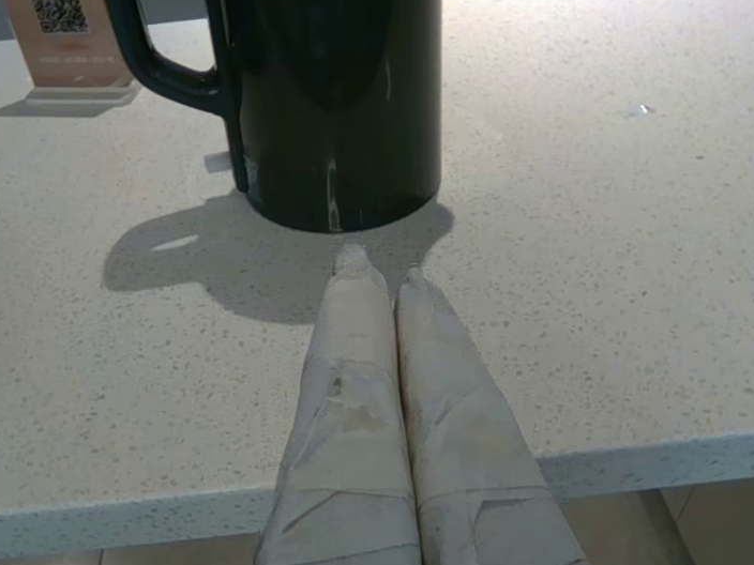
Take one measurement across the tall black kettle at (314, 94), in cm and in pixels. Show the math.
Real size: about 16.9 cm
Edges: (157, 94), (439, 94)
Size in the image = 439 - 157 = 282 px
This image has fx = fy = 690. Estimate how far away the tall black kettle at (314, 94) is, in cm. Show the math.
Depth = focal length * real size / size in the image = 690 * 16.9 / 282 = 41.4 cm
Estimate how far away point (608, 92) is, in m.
0.55
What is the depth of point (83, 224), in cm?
47.2
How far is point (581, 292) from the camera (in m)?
0.39
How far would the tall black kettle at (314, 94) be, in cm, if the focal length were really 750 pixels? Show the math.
Depth = focal length * real size / size in the image = 750 * 16.9 / 282 = 44.9 cm
